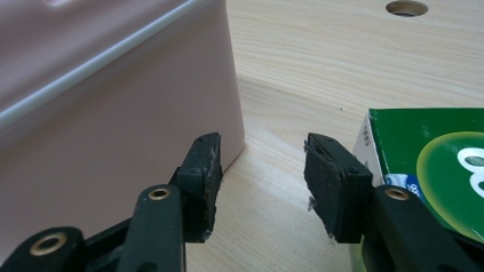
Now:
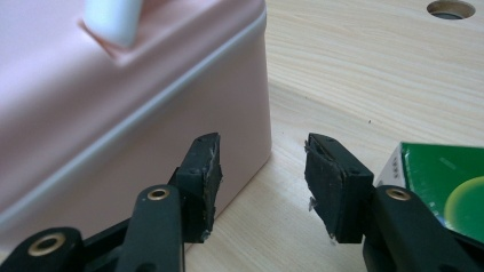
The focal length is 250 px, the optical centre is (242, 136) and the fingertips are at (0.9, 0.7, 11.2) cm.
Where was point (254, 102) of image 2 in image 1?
[221, 81]
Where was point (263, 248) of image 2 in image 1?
[240, 240]
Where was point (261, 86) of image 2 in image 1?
[227, 63]
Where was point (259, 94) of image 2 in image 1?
[226, 73]
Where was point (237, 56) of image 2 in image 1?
[197, 24]
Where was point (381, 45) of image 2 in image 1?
[347, 40]
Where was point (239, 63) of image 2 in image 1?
[201, 33]
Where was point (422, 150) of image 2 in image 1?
[391, 116]
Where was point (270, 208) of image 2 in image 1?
[246, 199]
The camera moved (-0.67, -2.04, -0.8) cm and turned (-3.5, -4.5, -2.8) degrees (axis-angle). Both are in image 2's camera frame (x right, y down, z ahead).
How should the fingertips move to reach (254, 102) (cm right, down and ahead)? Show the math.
Same point in image 1: (221, 81)
Lens distortion: small
With the camera's turn undone = (221, 81) rotated by (3.5, 4.5, 2.8) degrees = (244, 64)
Disparity in y = 64 - 102 = -38 px
Pixels from centre = 64 - 136 = -72 px
Depth = (focal length × move down - pixels from centre × move ahead) / disparity = (250 × (-2.04) - (-72) × (-0.8)) / (-38) = (-510 - 57.6) / (-38) = -567.6 / (-38) = 14.9 cm
Right of the camera = (x - centre x) × depth / focal length = (254 - 242) × 14.9 / 250 = 0.7 cm
Down from the camera = (y - centre y) × depth / focal length = (102 - 136) × 14.9 / 250 = -2.0 cm
From the fingertips = (right, down, depth) - fingertips = (0.7, -2.0, 14.9) - (0.9, 0.7, 11.2) = (-0.2, -2.7, 3.7) cm
If I closed now, would that point be between the fingertips? no
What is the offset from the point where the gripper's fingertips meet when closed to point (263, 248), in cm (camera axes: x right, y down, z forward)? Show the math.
Same point in image 1: (240, 240)
Lens distortion: small
With the camera's turn undone = (240, 240) rotated by (3.5, 4.5, 2.8) degrees = (255, 223)
Disparity in y = 223 - 248 = -25 px
Pixels from centre = 223 - 136 = 87 px
Depth = (focal length × move down - pixels from centre × move ahead) / disparity = (250 × (-2.04) - 87 × (-0.8)) / (-25) = (-510 - (-69.6)) / (-25) = -440.4 / (-25) = 17.6 cm
Right of the camera = (x - centre x) × depth / focal length = (263 - 242) × 17.6 / 250 = 1.5 cm
Down from the camera = (y - centre y) × depth / focal length = (248 - 136) × 17.6 / 250 = 7.9 cm
From the fingertips = (right, down, depth) - fingertips = (1.5, 7.9, 17.6) - (0.9, 0.7, 11.2) = (0.6, 7.2, 6.4) cm
If I closed now, would that point be between the fingertips? no
